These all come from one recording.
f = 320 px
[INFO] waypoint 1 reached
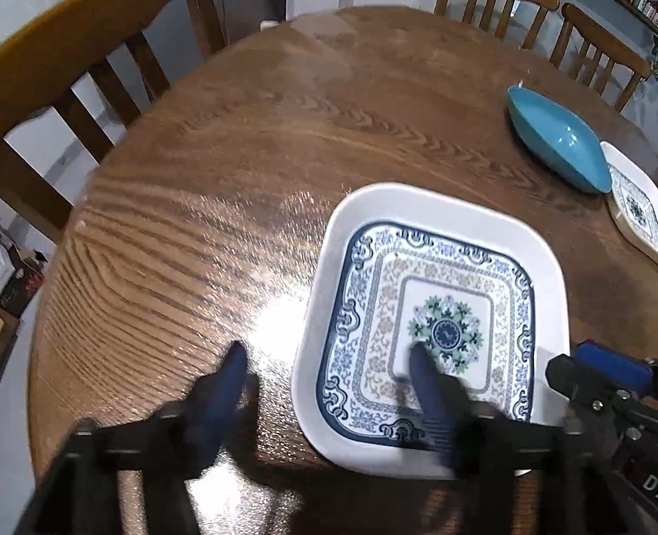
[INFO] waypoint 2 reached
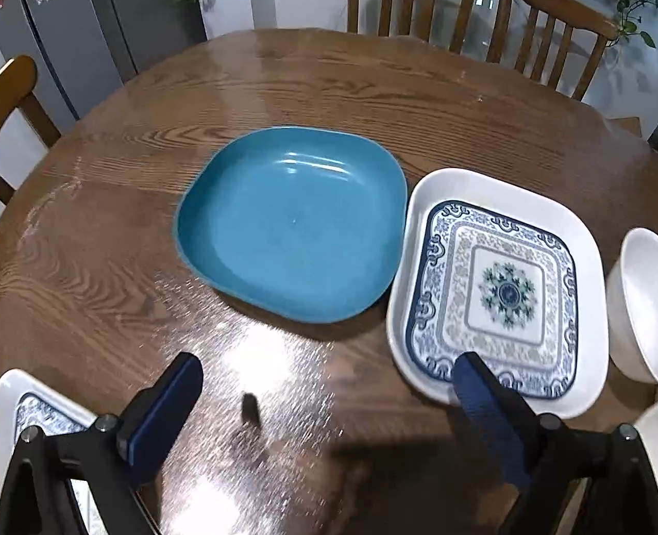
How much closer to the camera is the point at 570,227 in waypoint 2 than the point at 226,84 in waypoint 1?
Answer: 60 millimetres
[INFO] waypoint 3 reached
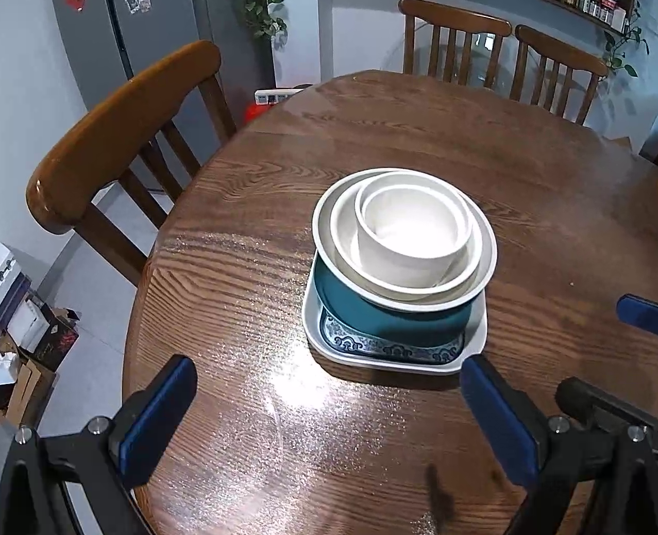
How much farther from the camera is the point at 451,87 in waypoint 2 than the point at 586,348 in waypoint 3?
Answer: 51 millimetres
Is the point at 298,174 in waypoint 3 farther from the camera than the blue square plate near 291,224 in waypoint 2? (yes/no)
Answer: yes
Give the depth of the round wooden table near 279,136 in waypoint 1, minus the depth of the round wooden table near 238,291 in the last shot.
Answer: -64 millimetres
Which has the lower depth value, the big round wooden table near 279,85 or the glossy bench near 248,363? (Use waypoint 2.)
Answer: the glossy bench
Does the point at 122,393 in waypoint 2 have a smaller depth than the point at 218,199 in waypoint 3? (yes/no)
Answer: yes
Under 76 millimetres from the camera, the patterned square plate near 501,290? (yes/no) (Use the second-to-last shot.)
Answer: no
